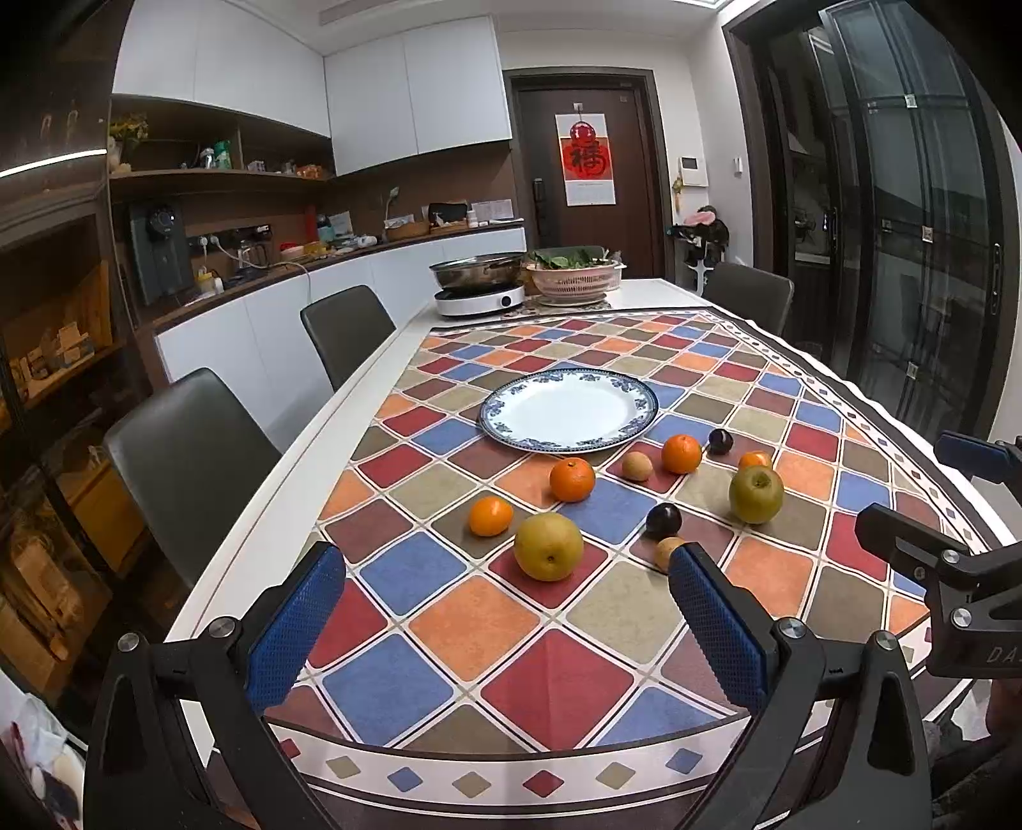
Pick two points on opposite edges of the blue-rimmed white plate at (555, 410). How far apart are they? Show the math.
Actual size ≈ 21.7 cm
Edge pixels: (480, 410), (658, 410)
Size in the image = 658 - 480 = 178 px
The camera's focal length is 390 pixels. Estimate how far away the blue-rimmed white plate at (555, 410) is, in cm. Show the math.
Depth = focal length × actual size / size in the image = 390 × 21.7 / 178 = 47.5 cm
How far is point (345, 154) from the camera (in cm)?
166.2
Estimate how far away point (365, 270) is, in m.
1.879
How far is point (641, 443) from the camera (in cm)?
40.5
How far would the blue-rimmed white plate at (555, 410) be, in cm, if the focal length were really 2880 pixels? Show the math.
Depth = focal length × actual size / size in the image = 2880 × 21.7 / 178 = 351.1 cm
